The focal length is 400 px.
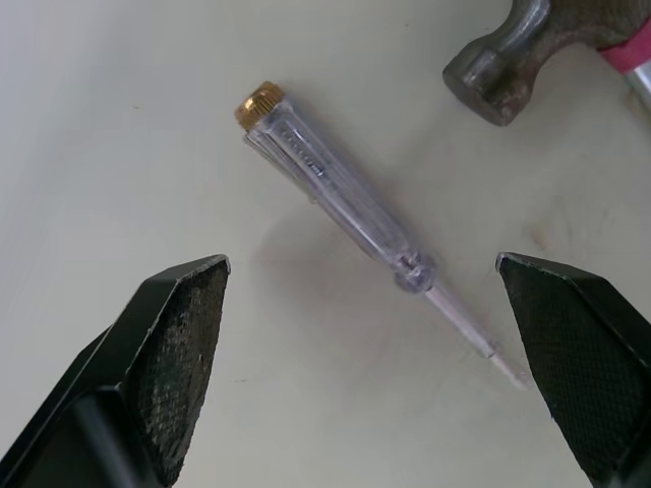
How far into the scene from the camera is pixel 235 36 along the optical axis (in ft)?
0.313

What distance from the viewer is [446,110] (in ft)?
0.343

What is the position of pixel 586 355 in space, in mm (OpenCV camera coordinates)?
(44, 19, 68)

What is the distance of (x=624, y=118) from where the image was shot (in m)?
0.106

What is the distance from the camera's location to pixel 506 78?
0.300 ft

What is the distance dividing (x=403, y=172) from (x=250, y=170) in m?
0.042

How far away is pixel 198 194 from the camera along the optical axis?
108mm

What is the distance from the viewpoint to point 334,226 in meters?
0.115

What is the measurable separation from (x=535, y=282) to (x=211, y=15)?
0.096 meters

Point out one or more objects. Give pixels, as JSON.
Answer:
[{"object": "clear screwdriver", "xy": [346, 208]}]

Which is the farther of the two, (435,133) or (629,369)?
(435,133)

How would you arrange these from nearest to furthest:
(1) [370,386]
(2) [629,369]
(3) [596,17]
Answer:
(2) [629,369], (3) [596,17], (1) [370,386]

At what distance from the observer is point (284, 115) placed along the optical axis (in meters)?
0.100

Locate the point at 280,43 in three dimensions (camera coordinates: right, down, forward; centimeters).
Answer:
(-1.2, -5.0, 9.8)

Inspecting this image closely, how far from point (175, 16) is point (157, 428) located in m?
0.089

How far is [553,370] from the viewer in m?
0.078

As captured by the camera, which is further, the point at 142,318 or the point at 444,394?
the point at 444,394

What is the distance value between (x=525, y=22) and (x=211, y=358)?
101mm
